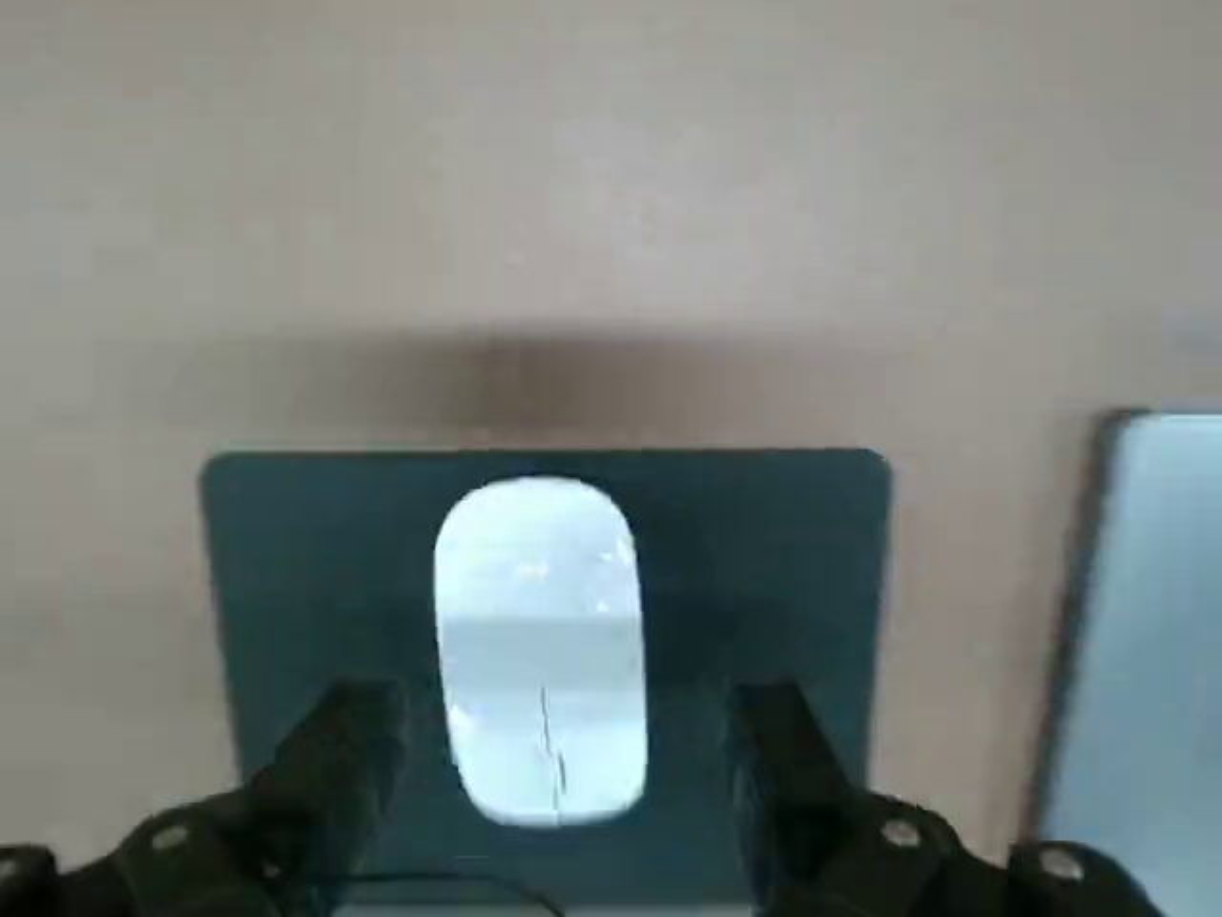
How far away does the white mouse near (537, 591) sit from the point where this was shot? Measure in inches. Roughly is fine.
8 in.
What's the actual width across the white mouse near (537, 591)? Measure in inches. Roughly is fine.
2 in.
